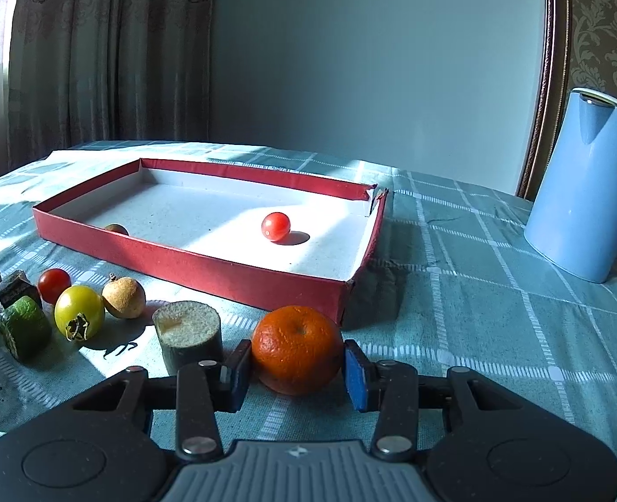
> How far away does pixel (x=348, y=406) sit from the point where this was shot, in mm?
152
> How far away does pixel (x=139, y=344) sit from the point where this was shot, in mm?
174
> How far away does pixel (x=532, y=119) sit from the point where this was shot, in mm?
726
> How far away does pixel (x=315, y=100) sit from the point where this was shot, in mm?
1092
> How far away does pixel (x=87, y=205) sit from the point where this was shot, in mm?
323
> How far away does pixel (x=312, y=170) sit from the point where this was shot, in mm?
512
